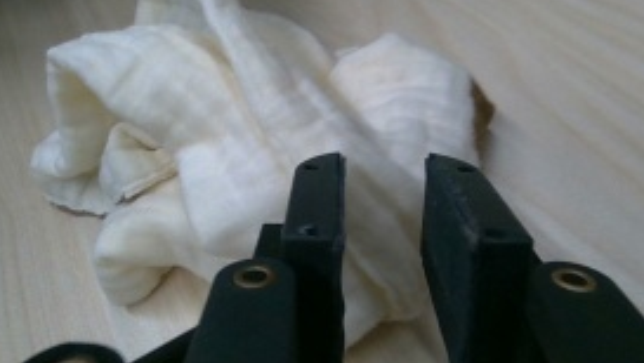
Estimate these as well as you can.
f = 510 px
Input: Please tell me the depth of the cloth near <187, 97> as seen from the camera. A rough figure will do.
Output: About 12 centimetres
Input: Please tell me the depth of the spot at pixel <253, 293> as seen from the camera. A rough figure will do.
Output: About 7 centimetres
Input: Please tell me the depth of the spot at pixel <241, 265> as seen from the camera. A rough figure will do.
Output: About 7 centimetres
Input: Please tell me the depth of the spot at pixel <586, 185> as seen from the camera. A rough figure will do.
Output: About 14 centimetres
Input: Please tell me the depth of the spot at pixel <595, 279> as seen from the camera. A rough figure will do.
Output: About 7 centimetres
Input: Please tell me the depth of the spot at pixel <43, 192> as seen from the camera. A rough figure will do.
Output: About 19 centimetres
